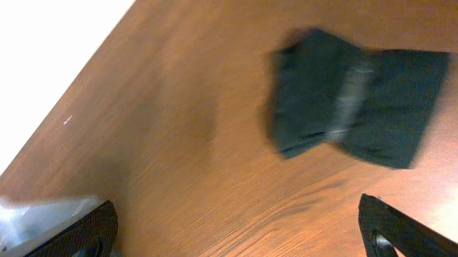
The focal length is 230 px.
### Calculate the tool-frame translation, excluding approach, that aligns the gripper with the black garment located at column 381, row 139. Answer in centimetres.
right: 15.7 centimetres, then down: 3.8 centimetres

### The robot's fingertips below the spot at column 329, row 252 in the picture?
no

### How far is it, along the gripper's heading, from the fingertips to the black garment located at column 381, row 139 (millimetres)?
140 millimetres

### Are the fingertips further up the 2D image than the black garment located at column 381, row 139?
no

